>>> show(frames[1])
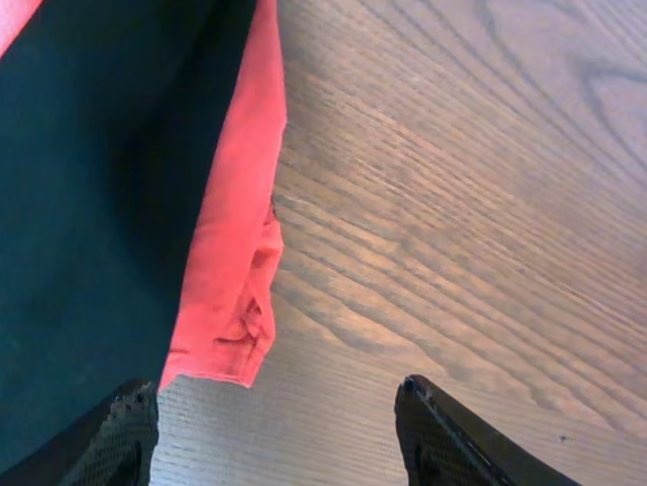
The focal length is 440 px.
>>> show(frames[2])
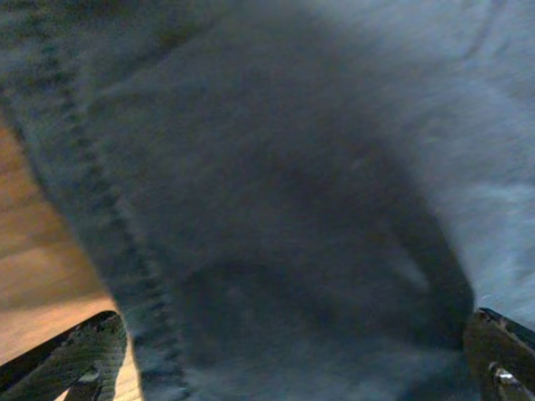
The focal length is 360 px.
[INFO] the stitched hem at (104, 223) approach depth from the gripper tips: 1.9 cm
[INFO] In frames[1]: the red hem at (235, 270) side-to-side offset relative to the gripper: left by 2.1 cm
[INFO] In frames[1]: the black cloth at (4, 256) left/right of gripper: left
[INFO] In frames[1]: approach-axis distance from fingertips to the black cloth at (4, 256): 8.5 cm
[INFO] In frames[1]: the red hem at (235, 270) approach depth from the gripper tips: 12.2 cm
